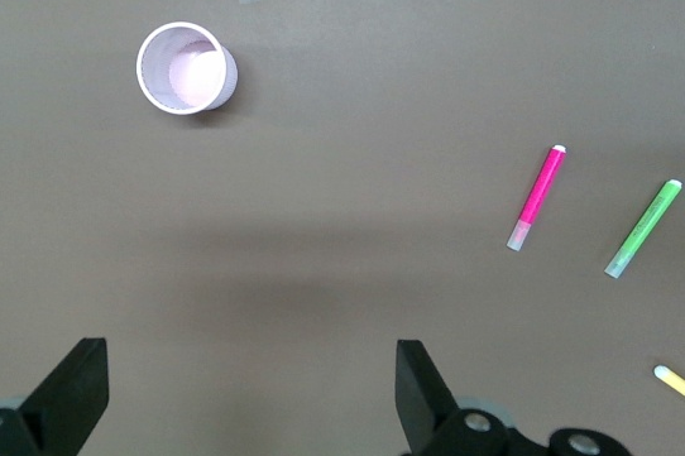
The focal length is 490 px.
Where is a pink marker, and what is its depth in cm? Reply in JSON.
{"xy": [556, 153], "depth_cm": 55.8}
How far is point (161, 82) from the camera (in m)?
0.535
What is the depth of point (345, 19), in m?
0.553
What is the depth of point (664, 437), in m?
0.614
